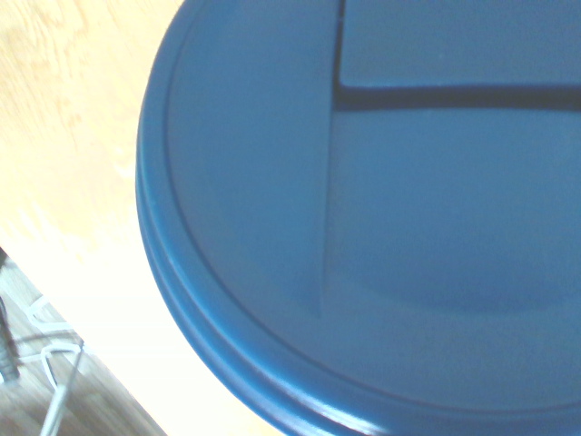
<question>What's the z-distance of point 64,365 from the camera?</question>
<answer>170.2 centimeters, roughly.</answer>
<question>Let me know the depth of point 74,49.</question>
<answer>It's about 32.4 centimeters away.</answer>
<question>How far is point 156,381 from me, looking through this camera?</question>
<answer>Point 156,381 sits about 51.8 centimeters away.</answer>
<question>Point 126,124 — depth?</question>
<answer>35.4 centimeters from the camera.</answer>
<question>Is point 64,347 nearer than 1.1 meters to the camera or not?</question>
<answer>no</answer>
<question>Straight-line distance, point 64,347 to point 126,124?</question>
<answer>Just about 148.6 centimeters.</answer>
